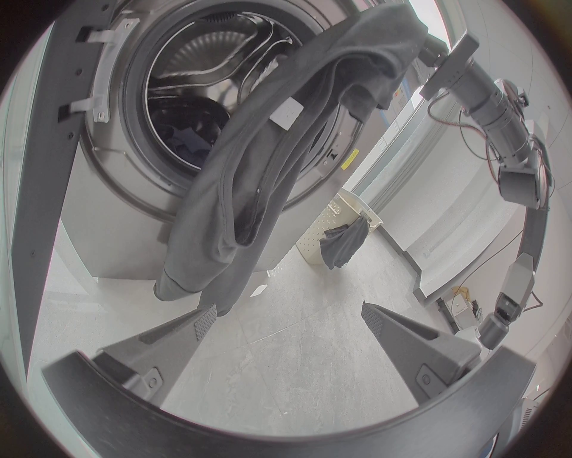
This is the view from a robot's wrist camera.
How do the spot at x=423, y=170 and the laundry basket at x=332, y=224 compare, which is closer to the camera?
a: the laundry basket at x=332, y=224 b: the spot at x=423, y=170
a
How far is the spot at x=365, y=264 to the spot at x=301, y=225?
a: 36.2 centimeters b: 97.0 centimeters c: 59.2 centimeters
b
Estimate depth: the spot at x=388, y=230.
a: 218.1 centimeters b: 372.4 centimeters
a
Is the spot at x=160, y=204 nearer to the camera than the spot at x=316, y=211, or the other way round?
a: the spot at x=160, y=204 b: the spot at x=316, y=211
a
When you look at this picture and think about how far things are from the camera, which would you say is nearer, the spot at x=365, y=264 or the spot at x=320, y=172?
a: the spot at x=365, y=264 b: the spot at x=320, y=172
b
